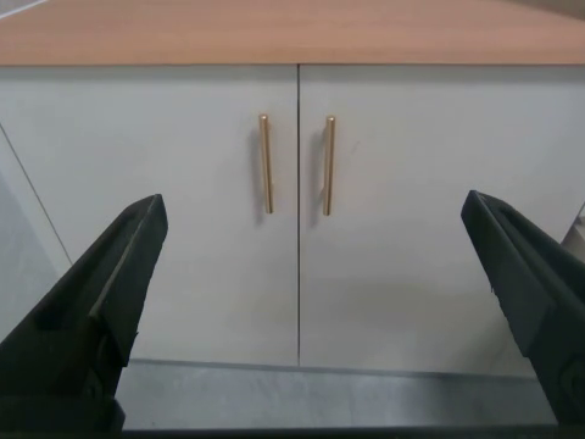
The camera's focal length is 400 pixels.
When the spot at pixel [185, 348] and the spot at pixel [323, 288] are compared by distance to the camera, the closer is the spot at pixel [323, 288].
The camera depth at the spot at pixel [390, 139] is 533 mm.
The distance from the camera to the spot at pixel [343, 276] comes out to 713 mm.
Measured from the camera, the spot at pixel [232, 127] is 530 mm away.
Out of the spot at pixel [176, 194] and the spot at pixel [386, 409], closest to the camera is the spot at pixel [176, 194].
